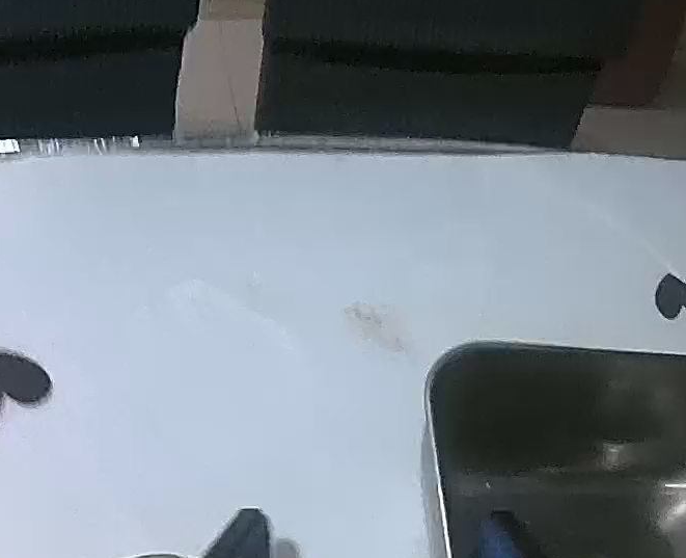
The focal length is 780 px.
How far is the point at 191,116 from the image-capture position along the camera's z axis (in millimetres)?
1486

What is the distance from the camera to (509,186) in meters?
0.334

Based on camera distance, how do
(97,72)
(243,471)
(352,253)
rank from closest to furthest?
1. (243,471)
2. (352,253)
3. (97,72)

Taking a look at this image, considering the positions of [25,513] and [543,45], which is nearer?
[25,513]

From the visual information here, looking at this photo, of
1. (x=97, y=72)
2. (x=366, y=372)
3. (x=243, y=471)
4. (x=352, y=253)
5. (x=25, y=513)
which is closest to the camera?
(x=25, y=513)

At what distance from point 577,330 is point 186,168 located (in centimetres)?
16.4

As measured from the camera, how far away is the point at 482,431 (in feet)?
0.725

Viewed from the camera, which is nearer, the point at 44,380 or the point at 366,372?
the point at 44,380

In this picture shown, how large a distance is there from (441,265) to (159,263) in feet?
0.343

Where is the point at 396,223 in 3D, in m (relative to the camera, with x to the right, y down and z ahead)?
(0.021, -0.022, 0.304)

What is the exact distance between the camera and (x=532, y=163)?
34.9 centimetres

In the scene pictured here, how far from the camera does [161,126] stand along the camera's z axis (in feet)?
2.367

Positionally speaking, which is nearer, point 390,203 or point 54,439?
point 54,439

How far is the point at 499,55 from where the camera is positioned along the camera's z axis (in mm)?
731

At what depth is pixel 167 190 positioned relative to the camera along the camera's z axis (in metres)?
0.292

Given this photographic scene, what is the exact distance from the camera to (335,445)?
23.1cm

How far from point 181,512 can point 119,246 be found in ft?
0.343

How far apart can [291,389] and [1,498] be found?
0.095 metres

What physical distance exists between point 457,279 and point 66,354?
143 mm

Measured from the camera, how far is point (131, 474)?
8.34 inches

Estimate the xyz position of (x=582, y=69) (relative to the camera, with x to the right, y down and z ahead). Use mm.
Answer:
(251, -226, 778)

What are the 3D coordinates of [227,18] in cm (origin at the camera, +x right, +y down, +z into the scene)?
(-27.5, -62.0, 175.9)

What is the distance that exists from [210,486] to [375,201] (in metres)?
0.141
